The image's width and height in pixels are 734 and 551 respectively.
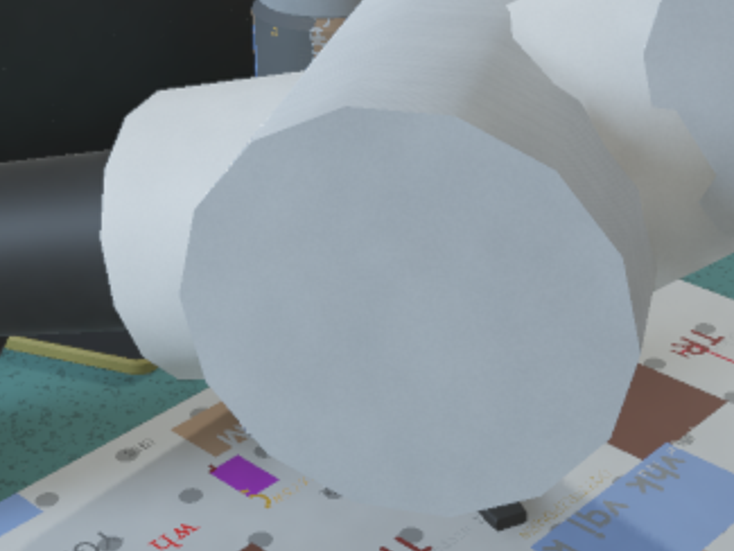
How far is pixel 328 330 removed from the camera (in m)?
0.303

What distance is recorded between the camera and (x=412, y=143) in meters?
0.278

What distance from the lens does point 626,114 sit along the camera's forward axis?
299 millimetres

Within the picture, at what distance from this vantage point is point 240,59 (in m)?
0.965

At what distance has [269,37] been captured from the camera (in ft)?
2.662

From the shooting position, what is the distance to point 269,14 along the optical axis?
2.657 ft

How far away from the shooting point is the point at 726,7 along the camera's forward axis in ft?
0.937
